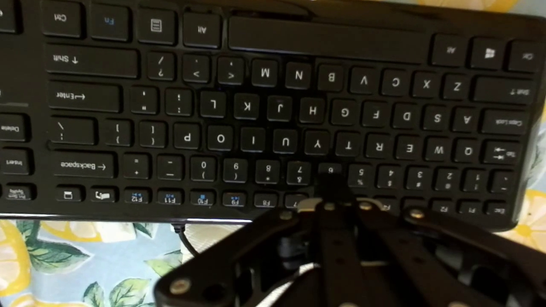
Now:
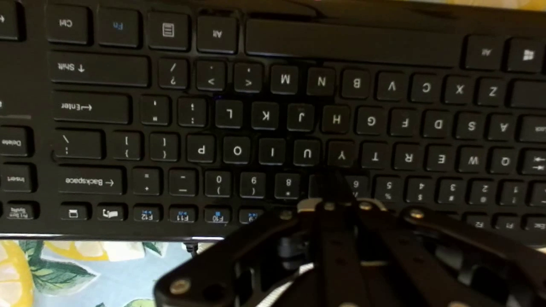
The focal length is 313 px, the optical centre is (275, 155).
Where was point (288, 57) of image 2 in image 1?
[267, 52]
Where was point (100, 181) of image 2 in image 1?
[92, 166]
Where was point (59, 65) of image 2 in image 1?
[54, 57]
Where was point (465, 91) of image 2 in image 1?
[431, 86]
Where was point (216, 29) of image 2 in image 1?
[201, 25]
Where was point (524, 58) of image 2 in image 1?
[486, 56]
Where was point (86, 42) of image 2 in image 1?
[80, 35]
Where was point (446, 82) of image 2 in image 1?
[414, 77]
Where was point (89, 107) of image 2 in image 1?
[83, 96]
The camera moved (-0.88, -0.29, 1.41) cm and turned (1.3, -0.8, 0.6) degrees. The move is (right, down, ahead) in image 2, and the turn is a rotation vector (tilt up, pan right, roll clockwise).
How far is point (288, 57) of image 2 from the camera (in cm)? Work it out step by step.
Same point in image 1: (267, 52)
Lens distortion: small
With the camera's turn undone = (267, 52) rotated by (-1.3, 0.8, -0.6) degrees = (270, 60)
Parallax in x = 270 - 288 = -18 px
Pixels from centre = 270 - 275 = -5 px
Depth = (focal length * move right - pixels from centre * move ahead) / parallax = (313 * (-0.88) - (-5) * 1.41) / (-18) = (-275.44 - (-7.05)) / (-18) = -268.39 / (-18) = 14.9 cm
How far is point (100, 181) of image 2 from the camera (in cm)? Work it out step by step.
Same point in image 1: (92, 166)
Lens distortion: small
With the camera's turn undone = (92, 166) rotated by (-1.3, 0.8, -0.6) degrees = (98, 175)
Parallax in y = 175 - 181 = -6 px, too small to triangulate
Depth ~ 16.3 cm
